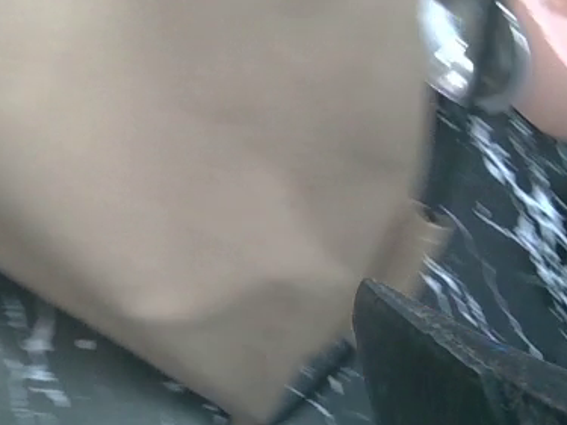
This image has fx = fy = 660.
<question>Let me know the depth of pixel (448,74). In inches, please. Digits only.</question>
<answer>22</answer>
<question>Let me know the depth of pixel (294,285). In inches, please. Digits only.</question>
<answer>11</answer>
<question>Let me know the depth of pixel (486,350). In inches, please. Digits only.</question>
<answer>4</answer>
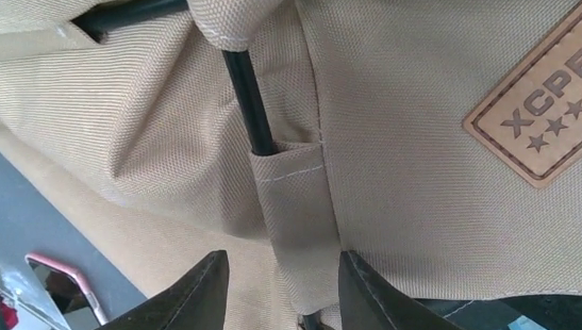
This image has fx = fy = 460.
<question>Let me know the depth of pixel (4,233). In inches, please. Digits only.</question>
<answer>19</answer>
<question>Let me know the depth of pixel (435,188). In inches, please. Digits only.</question>
<answer>6</answer>
<question>Let me know the depth of pixel (467,228). In inches, please. Digits only.</question>
<answer>6</answer>
